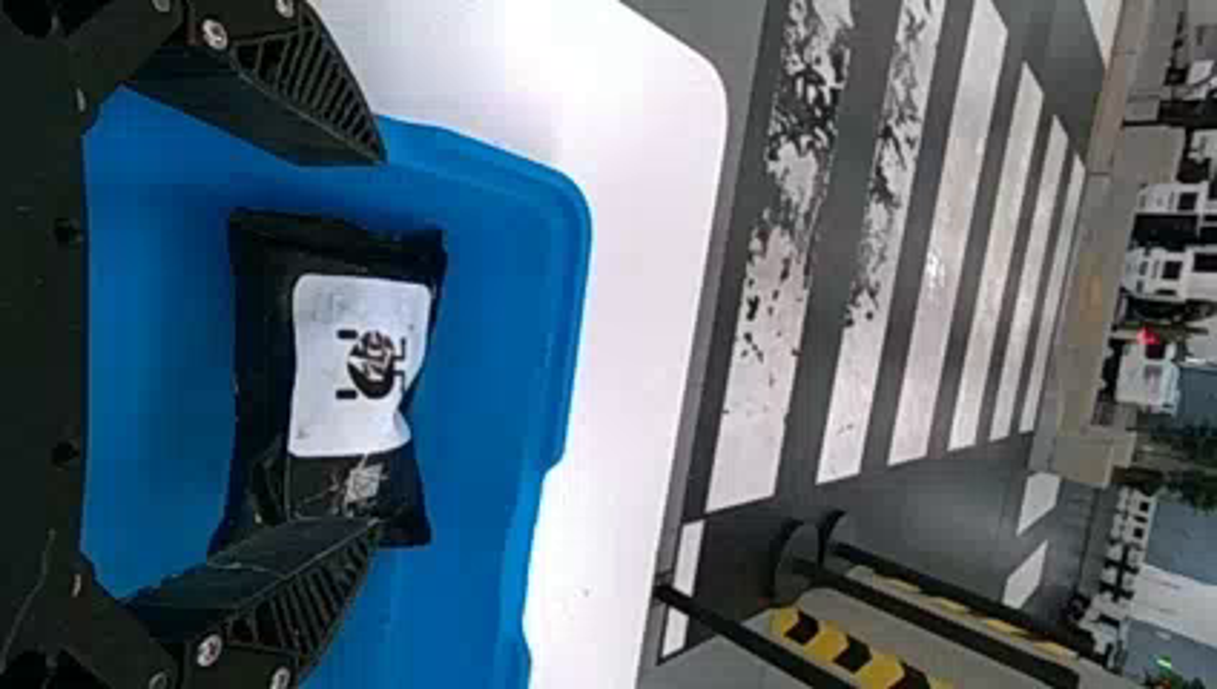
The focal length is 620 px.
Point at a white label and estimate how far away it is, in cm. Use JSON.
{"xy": [360, 317], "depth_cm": 23.5}
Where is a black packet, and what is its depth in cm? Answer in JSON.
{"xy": [337, 282], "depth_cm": 22.7}
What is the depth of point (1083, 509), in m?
8.736
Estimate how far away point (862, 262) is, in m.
2.379
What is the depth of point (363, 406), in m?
0.237
